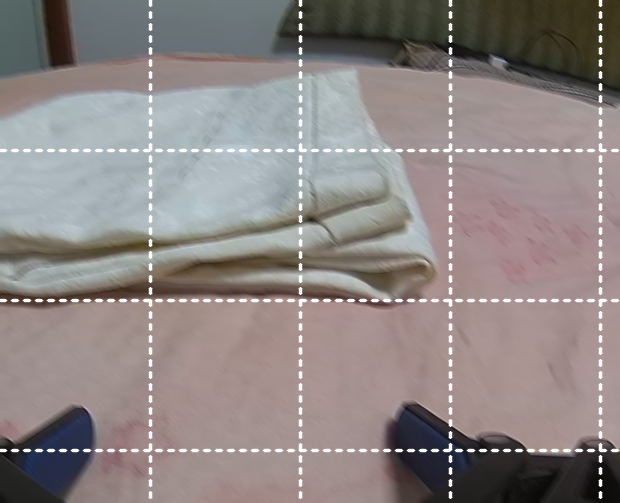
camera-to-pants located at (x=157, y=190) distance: 22 cm
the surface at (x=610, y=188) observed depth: 35 cm
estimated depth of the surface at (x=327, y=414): 15 cm
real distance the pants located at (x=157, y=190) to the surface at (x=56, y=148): 9 cm
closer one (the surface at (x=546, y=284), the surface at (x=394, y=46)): the surface at (x=546, y=284)
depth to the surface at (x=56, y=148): 25 cm
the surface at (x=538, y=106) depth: 59 cm
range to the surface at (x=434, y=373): 17 cm
